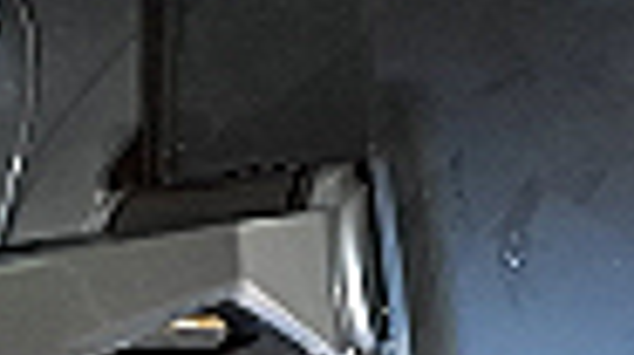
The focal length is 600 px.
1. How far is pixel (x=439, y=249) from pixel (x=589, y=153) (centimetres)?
10.9 centimetres
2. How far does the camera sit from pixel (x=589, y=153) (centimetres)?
37.8 centimetres
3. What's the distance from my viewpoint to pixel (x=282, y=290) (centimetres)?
27.4 centimetres
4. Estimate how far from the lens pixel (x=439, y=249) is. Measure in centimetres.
39.5 centimetres
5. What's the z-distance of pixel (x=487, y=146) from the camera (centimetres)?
39.5 centimetres
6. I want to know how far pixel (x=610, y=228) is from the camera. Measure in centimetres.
37.0 centimetres
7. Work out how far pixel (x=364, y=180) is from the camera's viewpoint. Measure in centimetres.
37.0 centimetres
